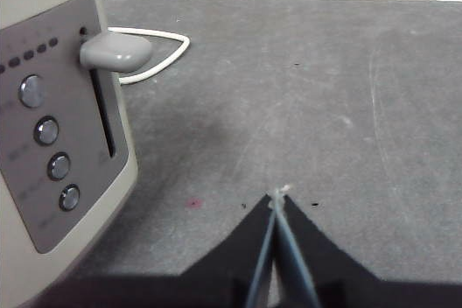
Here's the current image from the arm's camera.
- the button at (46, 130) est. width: 0.01 m
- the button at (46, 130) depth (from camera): 0.18 m
